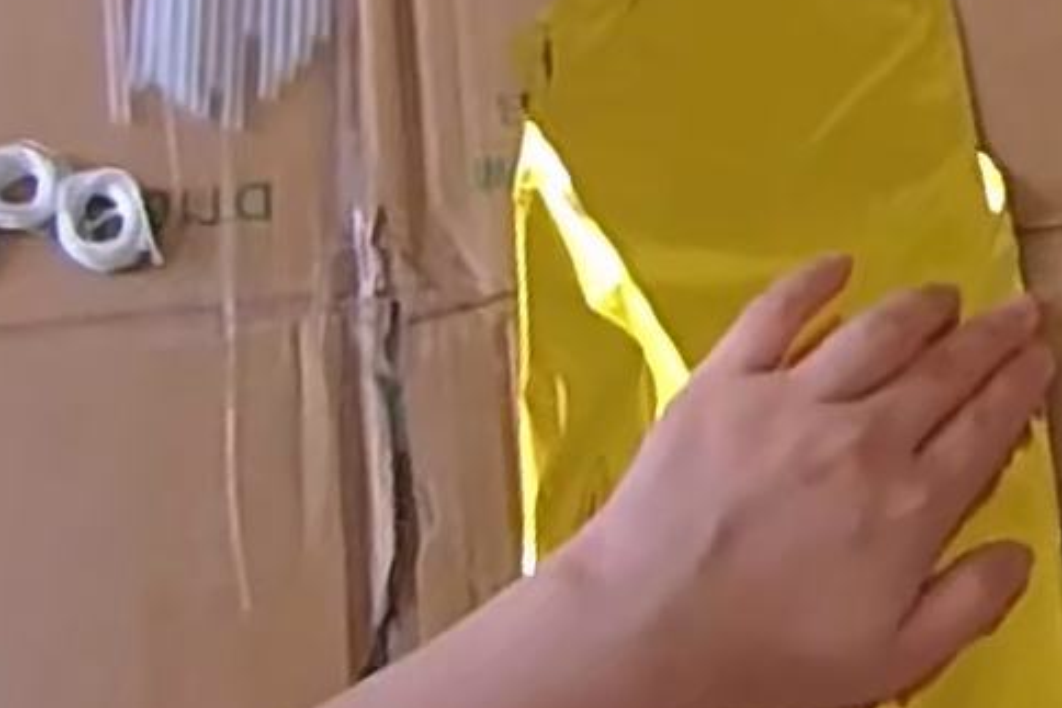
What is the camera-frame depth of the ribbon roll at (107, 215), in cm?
47.8
